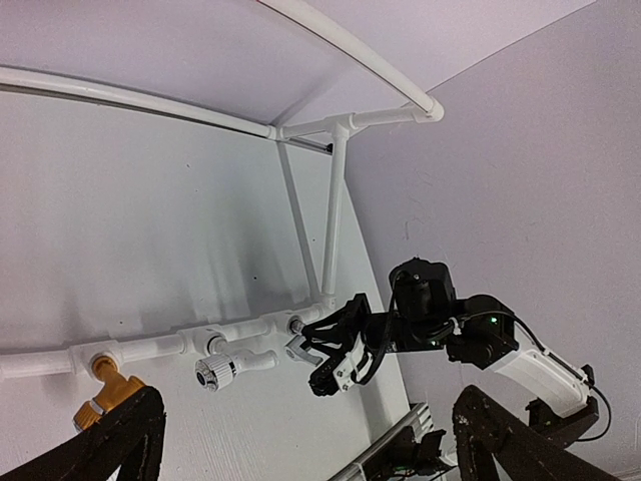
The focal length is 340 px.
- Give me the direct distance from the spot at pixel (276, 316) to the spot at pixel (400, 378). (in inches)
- 16.9 inches
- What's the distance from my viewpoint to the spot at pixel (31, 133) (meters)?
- 0.354 meters
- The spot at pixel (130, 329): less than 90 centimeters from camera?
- yep
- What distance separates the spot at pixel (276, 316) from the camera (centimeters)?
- 54.0 centimeters
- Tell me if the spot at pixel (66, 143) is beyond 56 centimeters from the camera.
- nope
